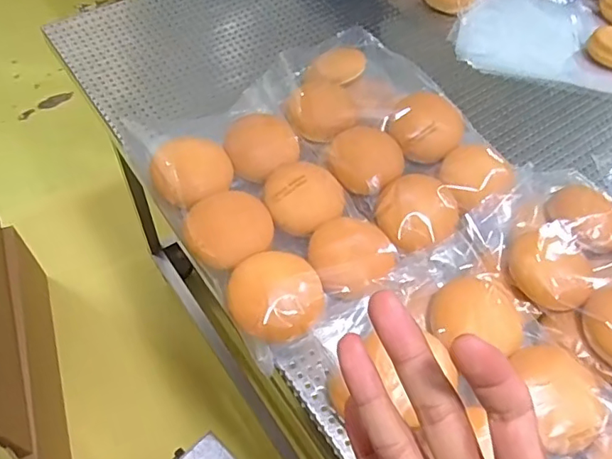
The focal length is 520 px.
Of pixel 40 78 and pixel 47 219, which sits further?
pixel 40 78

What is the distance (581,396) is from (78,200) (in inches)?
61.42

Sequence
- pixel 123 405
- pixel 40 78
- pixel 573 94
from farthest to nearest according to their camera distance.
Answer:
1. pixel 40 78
2. pixel 123 405
3. pixel 573 94

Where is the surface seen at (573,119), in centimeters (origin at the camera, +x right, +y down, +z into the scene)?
(42.2, -17.4, 82.6)

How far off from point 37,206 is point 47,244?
0.496 ft

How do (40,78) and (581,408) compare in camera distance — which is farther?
(40,78)

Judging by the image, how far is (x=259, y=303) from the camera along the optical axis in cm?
53.3

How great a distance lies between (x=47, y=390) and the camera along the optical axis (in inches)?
51.13

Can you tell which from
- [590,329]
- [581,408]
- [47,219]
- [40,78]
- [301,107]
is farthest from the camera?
[40,78]

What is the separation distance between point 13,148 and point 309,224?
59.88 inches

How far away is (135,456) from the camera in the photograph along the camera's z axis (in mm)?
1244

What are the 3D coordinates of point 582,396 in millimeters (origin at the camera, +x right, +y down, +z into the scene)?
(257, 155, 487)

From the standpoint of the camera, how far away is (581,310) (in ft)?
1.844

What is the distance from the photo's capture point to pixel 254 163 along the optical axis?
0.664 meters

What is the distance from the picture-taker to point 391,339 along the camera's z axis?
20.5 cm

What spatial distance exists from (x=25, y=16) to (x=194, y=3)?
1575 mm

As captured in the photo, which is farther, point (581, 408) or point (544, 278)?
point (544, 278)

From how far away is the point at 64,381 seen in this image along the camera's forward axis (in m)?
1.352

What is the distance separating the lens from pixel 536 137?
0.798m

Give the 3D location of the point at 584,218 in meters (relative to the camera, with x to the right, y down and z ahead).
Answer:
(0.332, -0.013, 0.623)

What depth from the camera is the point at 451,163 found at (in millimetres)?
683

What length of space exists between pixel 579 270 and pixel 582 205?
102mm

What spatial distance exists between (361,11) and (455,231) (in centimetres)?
55.8
